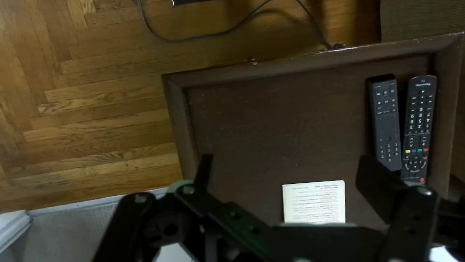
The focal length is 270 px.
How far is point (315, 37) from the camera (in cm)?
106.3
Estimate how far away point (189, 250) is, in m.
0.111
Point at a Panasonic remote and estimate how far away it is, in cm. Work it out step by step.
Position in the image: (419, 119)
Endpoints: (404, 128), (431, 130)
Size in pixels = √((431 - 404)² + (130 - 128)²) = 27 px
True size ≈ 4.8 cm
Distance = focal length · true size / size in pixels = 270 · 4.8 / 27 = 48.0 cm
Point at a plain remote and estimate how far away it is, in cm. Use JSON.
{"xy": [387, 119], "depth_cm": 47.8}
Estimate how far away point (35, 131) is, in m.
1.198
